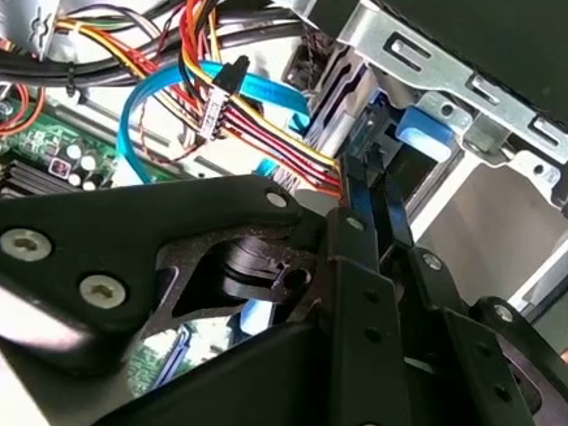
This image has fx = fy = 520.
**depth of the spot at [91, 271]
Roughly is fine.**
Approximately 8 centimetres

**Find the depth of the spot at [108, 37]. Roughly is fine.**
Approximately 23 centimetres

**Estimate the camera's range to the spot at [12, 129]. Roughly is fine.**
Approximately 29 centimetres

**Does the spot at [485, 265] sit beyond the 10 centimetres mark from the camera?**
Yes

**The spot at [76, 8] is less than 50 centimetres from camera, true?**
Yes

